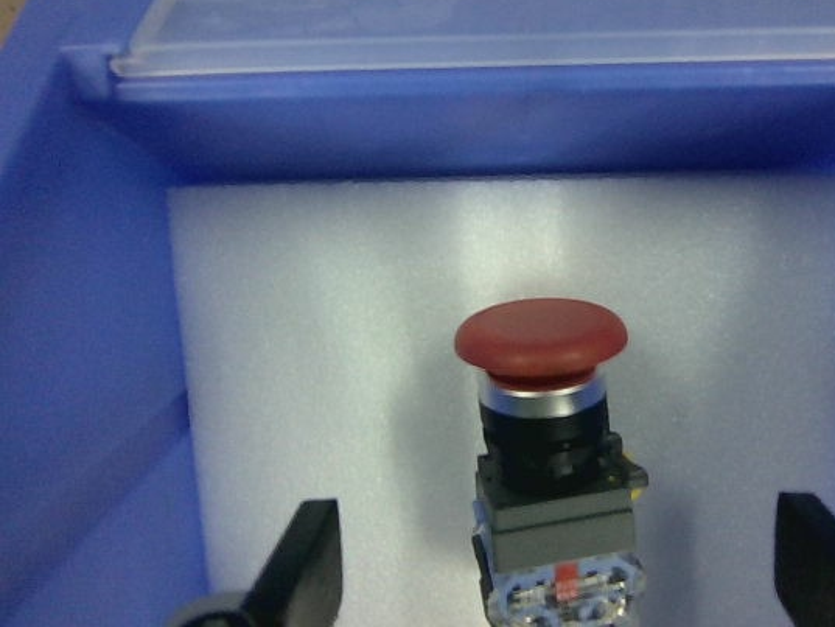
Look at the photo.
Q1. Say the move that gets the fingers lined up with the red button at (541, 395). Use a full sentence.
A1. To center the red button at (541, 395) on the tool axis, the gripper moves 0.3 cm left and 2.7 cm up.

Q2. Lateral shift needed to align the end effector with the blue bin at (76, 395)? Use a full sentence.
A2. Centering the tool tip on the blue bin at (76, 395) calls for a sideways translation of 9.2 cm left.

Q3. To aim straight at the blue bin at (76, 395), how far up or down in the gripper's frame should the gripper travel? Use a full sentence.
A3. Seen from the wrist camera, the blue bin at (76, 395) sits off the gripper axis vertically, at 3.3 cm up.

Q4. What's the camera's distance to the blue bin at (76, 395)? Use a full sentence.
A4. In this image, the depth of the blue bin at (76, 395) is roughly 13.6 cm.

